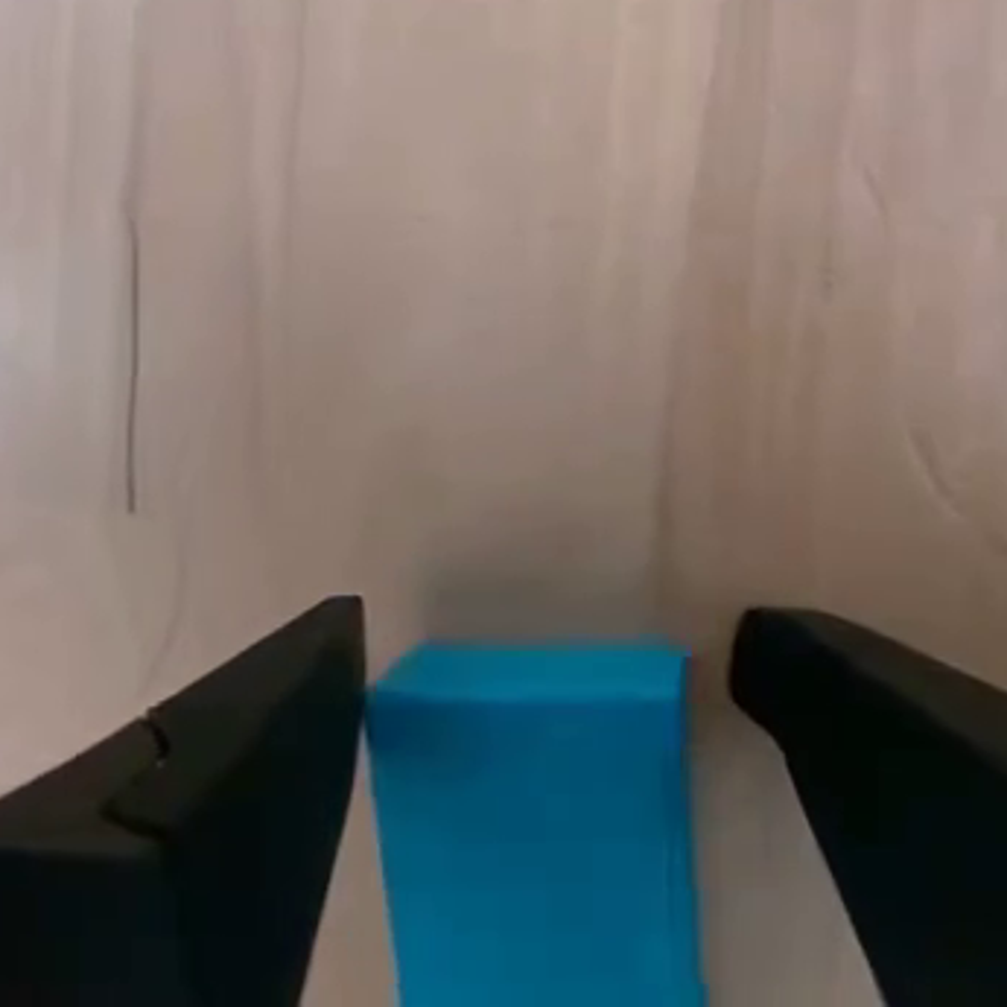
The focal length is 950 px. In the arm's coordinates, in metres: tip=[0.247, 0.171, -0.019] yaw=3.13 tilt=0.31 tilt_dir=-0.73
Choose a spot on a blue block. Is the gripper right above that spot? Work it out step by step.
Blue block: pixel (535, 815)
Spot straight below the gripper: (586, 635)
Offset right in the image ≈ -0.002 m
Offset up in the image ≈ -0.010 m
Image right, in the arm's axes = (cos(yaw), sin(yaw)) = (cos(3.13), sin(3.13)) = (-1.000, 0.012)
Image up, in the arm's axes = (-sin(yaw), cos(yaw)) = (-0.012, -1.000)
Move = offset right × image right + offset up × image up = -0.002 × (-1.000, 0.012) + (-0.010) × (-0.012, -1.000) = (0.002, 0.010) m
New position = tip + move = (0.247, 0.171) + (0.002, 0.010) = (0.249, 0.181) m
Distance to move = √(0.002² + 0.010²) = 0.010 m
Lined up (within 0.02 m)? 0.010 < 0.02, so yes
